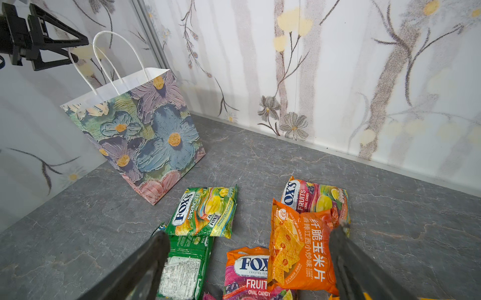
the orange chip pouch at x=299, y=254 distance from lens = 28.8 cm
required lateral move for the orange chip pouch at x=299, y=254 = right
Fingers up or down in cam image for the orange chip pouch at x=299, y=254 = down
